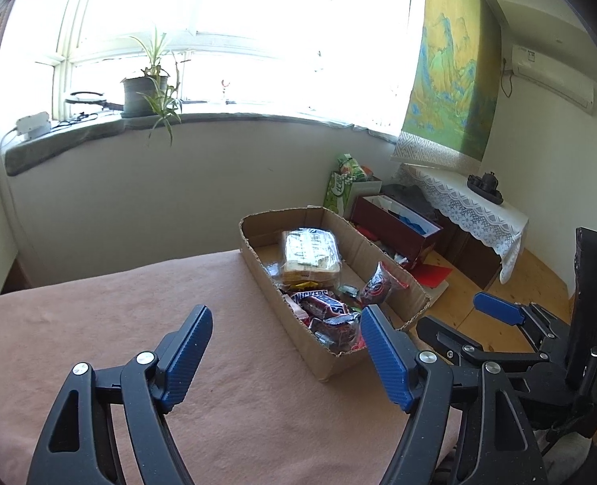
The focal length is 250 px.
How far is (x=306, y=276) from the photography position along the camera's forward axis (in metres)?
0.322

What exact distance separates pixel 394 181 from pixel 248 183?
2.558ft

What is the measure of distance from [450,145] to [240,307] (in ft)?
5.154

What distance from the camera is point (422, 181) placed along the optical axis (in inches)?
41.73

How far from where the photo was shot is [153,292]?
28.8cm

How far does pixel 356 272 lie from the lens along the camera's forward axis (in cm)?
39.3

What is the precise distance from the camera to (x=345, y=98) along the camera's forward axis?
161.4 cm

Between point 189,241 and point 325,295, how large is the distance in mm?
601

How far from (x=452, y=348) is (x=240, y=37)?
1.592m

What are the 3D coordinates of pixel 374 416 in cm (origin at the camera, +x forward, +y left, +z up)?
(20.0, -8.2, -18.1)

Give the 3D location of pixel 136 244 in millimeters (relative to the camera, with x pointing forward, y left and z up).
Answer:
(639, 500, -6)

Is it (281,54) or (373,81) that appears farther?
(373,81)

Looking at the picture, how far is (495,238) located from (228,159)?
41.47 inches

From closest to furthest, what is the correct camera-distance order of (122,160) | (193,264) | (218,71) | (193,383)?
(193,383), (193,264), (122,160), (218,71)

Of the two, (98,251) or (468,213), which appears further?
(468,213)

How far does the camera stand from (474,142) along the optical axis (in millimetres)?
1429

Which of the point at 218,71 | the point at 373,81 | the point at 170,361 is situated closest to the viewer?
the point at 170,361

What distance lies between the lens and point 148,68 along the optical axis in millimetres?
434

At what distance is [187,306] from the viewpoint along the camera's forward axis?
11.17 inches

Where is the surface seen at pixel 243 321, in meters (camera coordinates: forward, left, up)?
(0.285, 0.067, -0.097)

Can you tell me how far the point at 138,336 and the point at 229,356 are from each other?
0.374 ft

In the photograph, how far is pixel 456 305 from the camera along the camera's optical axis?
2.444 ft

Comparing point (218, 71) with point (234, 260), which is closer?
point (234, 260)
